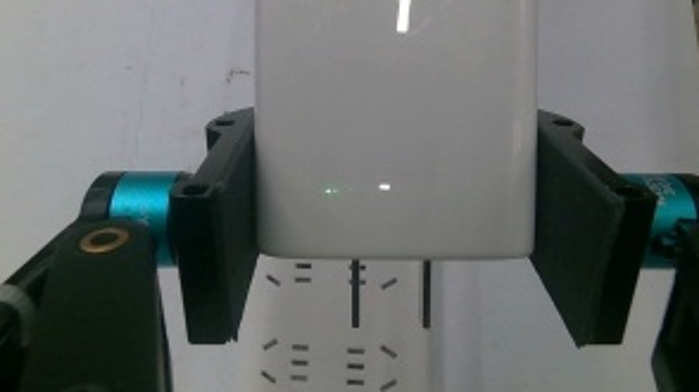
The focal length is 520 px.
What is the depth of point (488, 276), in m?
0.248
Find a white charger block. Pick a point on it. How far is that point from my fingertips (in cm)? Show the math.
Where the fingertips would meet: at (386, 176), depth ~ 11.4 cm
White charger block: at (395, 62), depth ~ 8.6 cm
Ahead = object depth - fingertip depth = 8.6 - 11.4 = -2.8 cm
Right of the fingertips ~ -0.1 cm
Down from the fingertips ~ -2.1 cm
Distance = sqrt(ahead**2 + right**2 + down**2) = sqrt((-2.8)**2 + (-0.1)**2 + (-2.1)**2) = 3.5 cm
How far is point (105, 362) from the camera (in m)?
0.051
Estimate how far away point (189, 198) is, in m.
0.072
